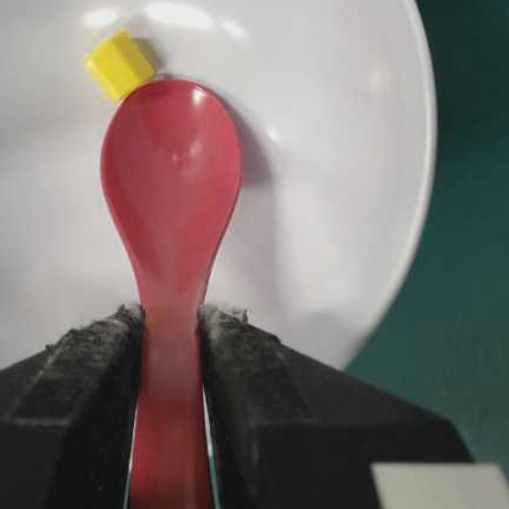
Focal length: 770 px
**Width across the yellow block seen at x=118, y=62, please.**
Approximately 0.6 in

